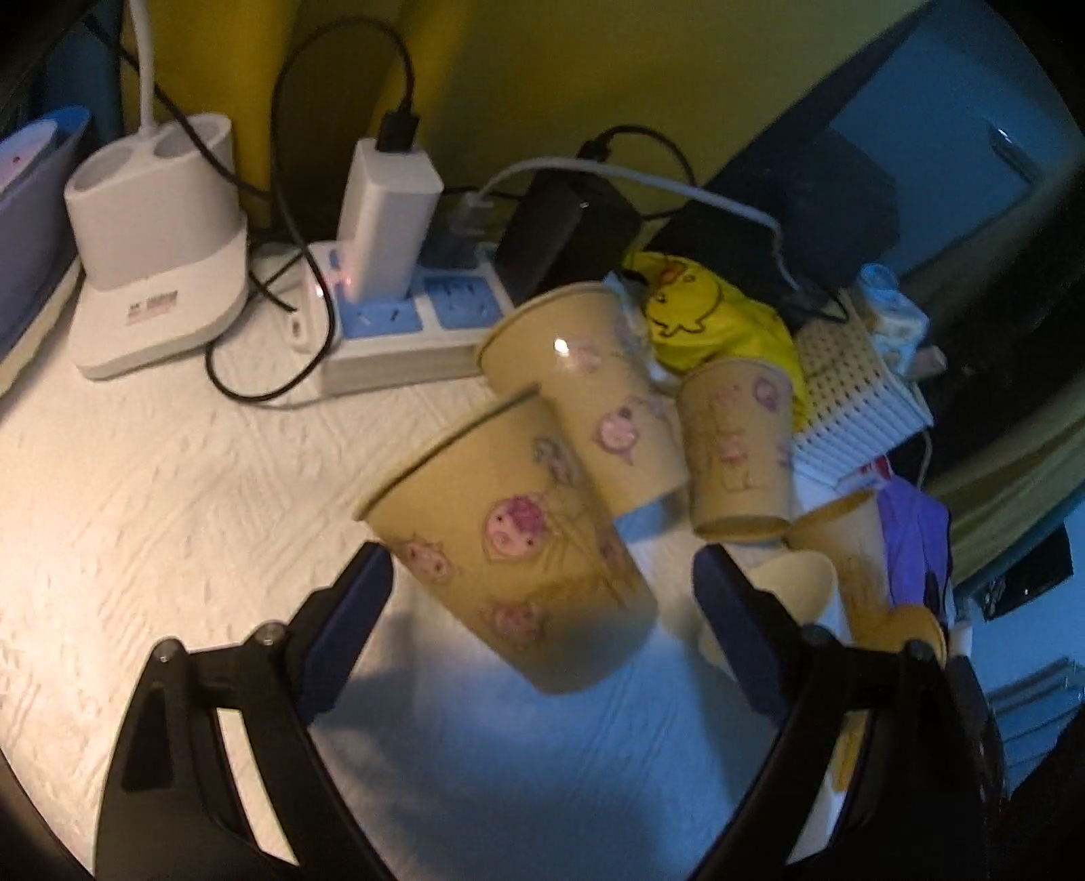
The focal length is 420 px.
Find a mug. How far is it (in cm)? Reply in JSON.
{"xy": [495, 518], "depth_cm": 9.7}
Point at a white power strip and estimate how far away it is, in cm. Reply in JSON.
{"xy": [424, 337], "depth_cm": 15.8}
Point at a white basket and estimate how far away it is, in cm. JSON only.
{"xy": [864, 411], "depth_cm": 21.8}
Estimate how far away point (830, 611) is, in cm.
12.6
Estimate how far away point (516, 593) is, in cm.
9.9
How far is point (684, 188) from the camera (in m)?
0.140
